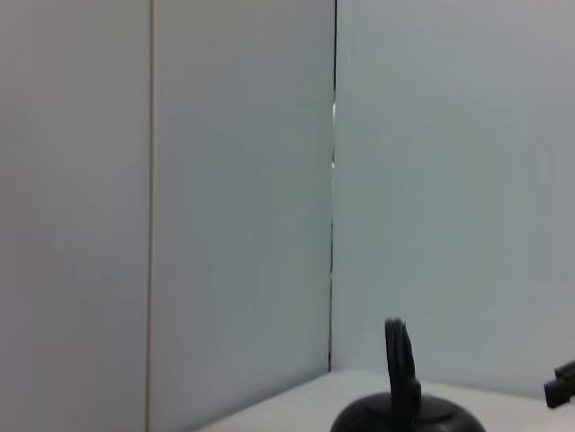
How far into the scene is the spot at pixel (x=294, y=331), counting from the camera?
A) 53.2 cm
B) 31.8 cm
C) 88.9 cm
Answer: C
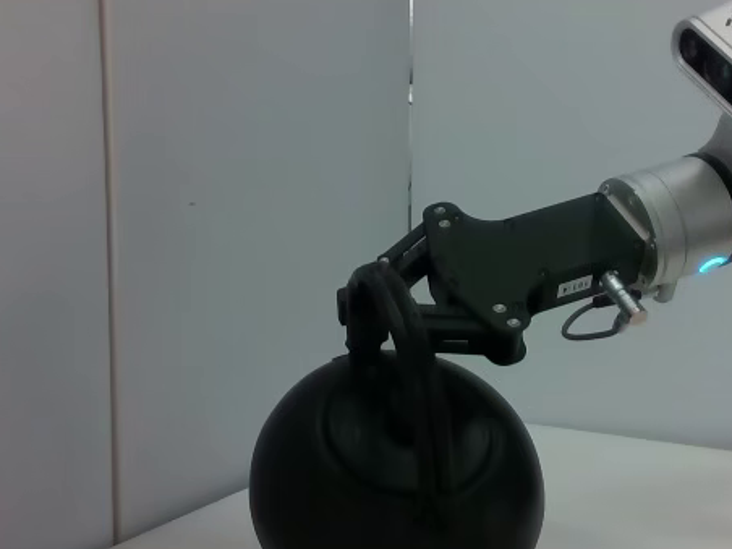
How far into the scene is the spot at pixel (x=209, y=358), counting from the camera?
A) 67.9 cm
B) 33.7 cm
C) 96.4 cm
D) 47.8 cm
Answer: A
